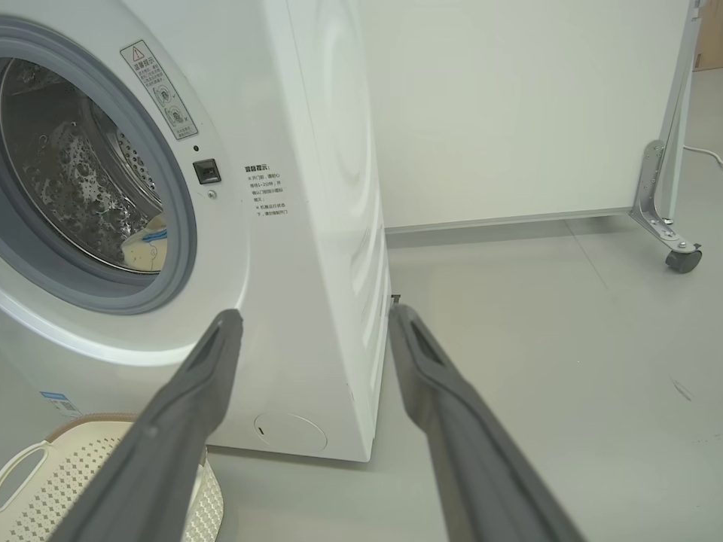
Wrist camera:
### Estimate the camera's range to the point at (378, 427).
Its depth is about 0.617 m.

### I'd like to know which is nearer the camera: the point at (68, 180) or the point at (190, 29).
The point at (190, 29) is the nearer one.

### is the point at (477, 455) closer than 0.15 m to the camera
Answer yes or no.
yes

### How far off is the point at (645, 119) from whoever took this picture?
It's about 0.860 m away.

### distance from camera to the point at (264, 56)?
Approximately 0.261 m.

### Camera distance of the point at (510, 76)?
It's about 0.816 m away.

